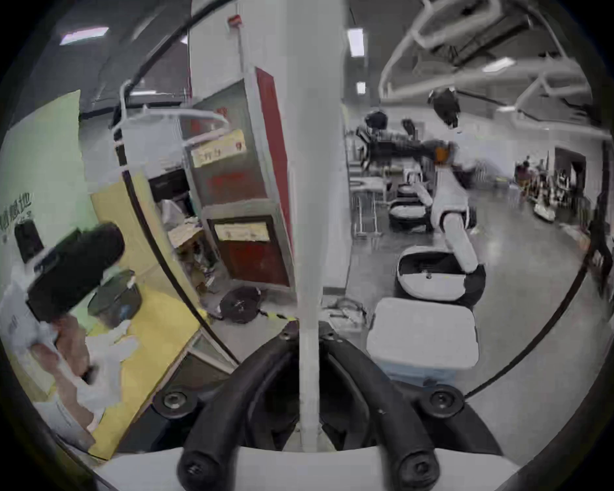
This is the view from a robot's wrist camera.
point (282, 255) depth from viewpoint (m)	1.203
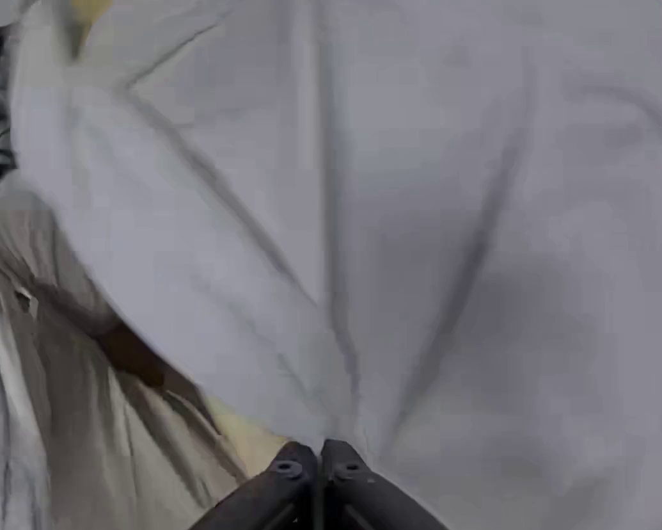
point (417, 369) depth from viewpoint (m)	0.147
